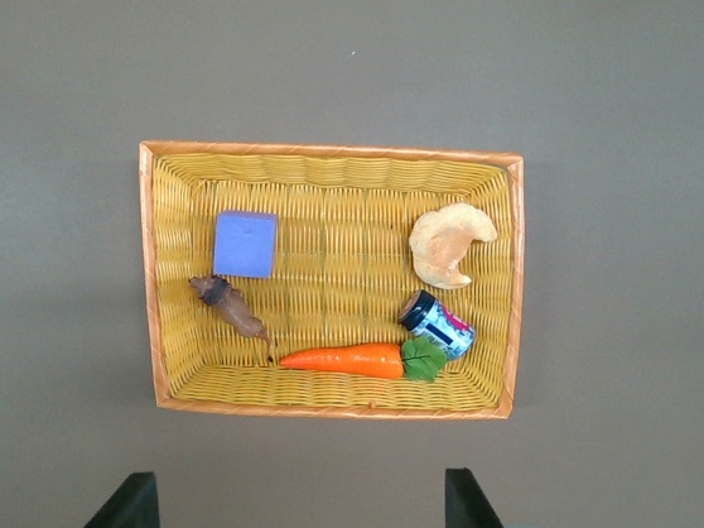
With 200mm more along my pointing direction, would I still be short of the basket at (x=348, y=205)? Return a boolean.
true
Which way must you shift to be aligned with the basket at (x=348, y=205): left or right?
right
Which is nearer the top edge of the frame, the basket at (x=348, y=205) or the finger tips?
the basket at (x=348, y=205)
